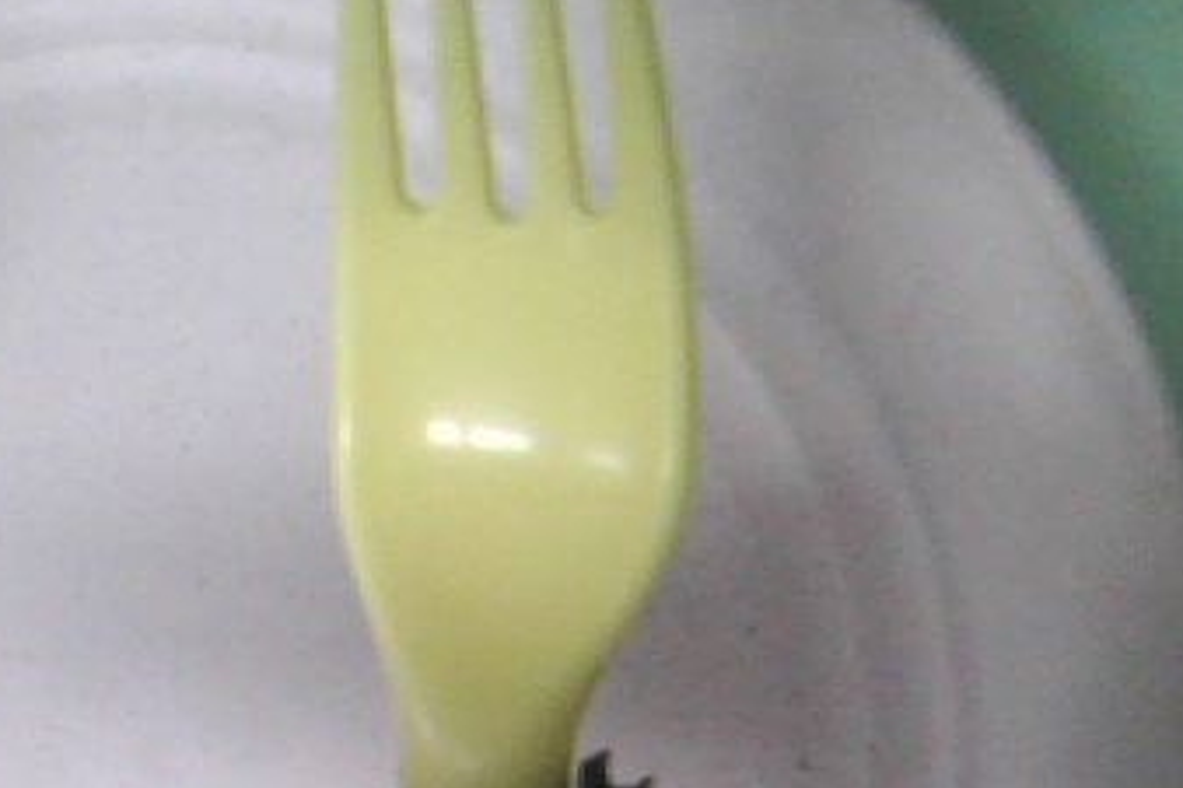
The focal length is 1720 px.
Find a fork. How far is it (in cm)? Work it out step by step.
Location: (512, 337)
Edge pixels: (362, 588), (652, 588)
Span in pixels = 652 − 362 = 290 px
Real span ≈ 1.9 cm
Distance from the camera = focal length × real span ÷ span in pixels = 1720 × 1.9 ÷ 290 = 11.3 cm
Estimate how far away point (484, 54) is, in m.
0.136
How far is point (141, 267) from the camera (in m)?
0.204
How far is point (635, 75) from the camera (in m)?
0.117
